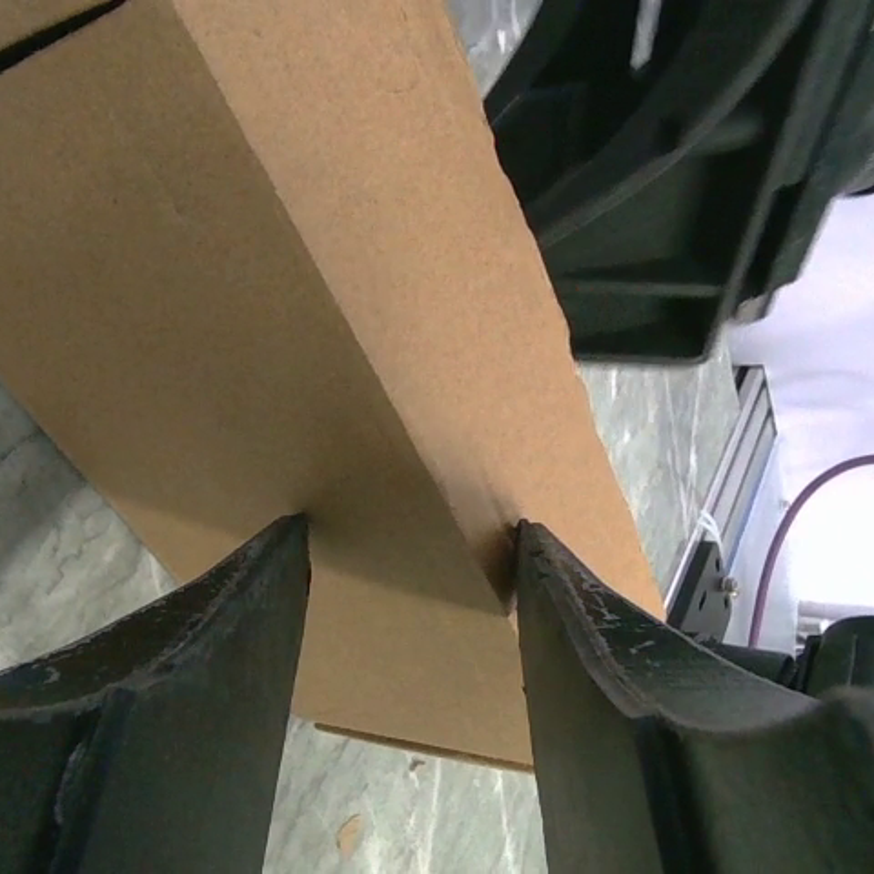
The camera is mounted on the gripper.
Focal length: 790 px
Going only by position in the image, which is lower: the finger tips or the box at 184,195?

In the image, the finger tips appear lower than the box at 184,195.

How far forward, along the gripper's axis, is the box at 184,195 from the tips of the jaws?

About 1.1 centimetres.

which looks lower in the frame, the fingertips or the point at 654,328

In the frame, the fingertips appear lower than the point at 654,328.

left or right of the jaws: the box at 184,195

I'd say left.

